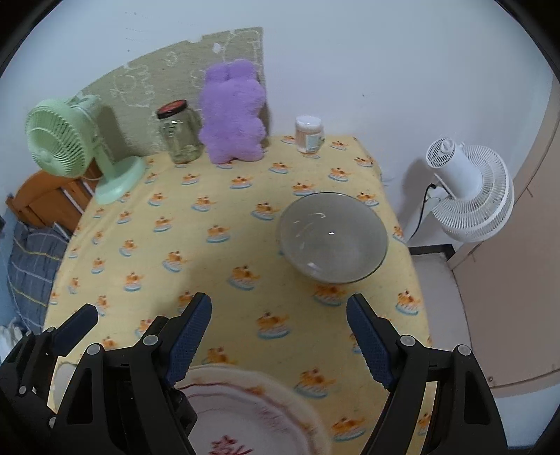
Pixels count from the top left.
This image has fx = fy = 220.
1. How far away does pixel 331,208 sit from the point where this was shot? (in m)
about 0.274 m
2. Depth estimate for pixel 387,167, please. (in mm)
about 571 mm
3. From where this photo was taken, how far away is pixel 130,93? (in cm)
about 34.1 cm
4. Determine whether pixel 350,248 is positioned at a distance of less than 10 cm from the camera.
nope
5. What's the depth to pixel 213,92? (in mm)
about 333 mm
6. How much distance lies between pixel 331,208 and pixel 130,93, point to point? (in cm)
about 54.0 cm
